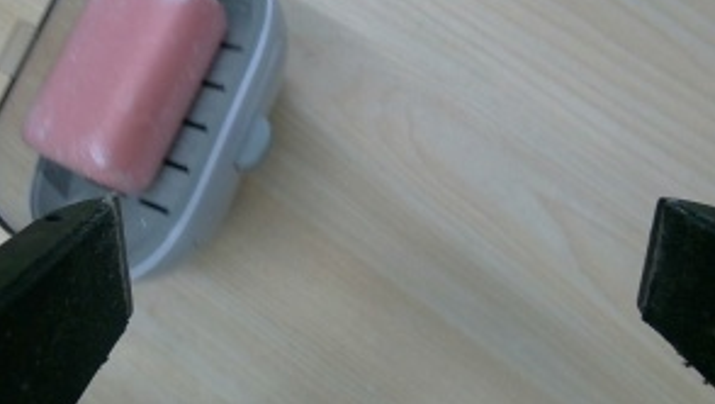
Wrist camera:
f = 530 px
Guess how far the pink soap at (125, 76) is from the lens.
~17.4 cm
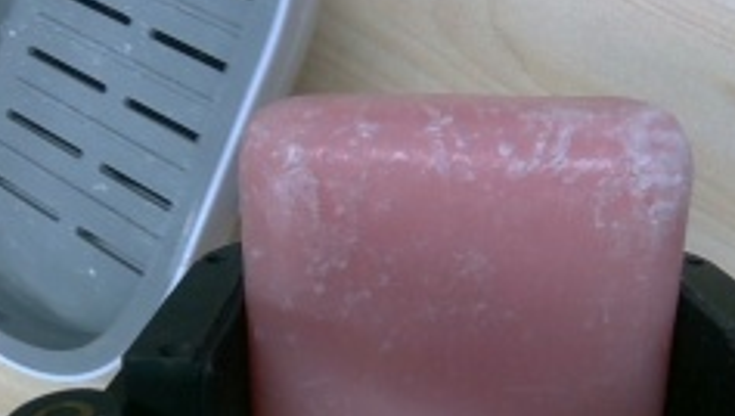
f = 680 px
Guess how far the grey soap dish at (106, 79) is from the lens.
~16.2 cm
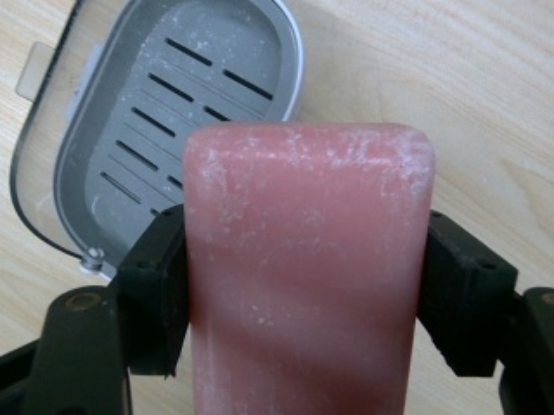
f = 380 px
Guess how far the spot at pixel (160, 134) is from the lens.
~16.2 cm
